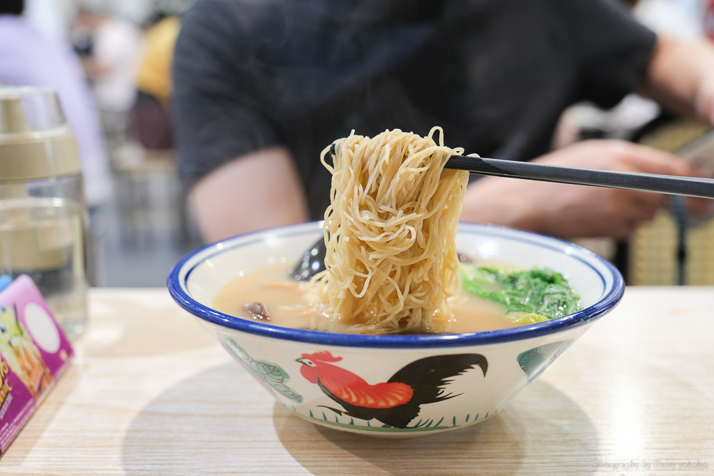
shallower of the green leafy vegetable and the ceramic bowl = The ceramic bowl
real distance the green leafy vegetable @ (522, 292) to the ceramic bowl @ (389, 362) = 129 millimeters
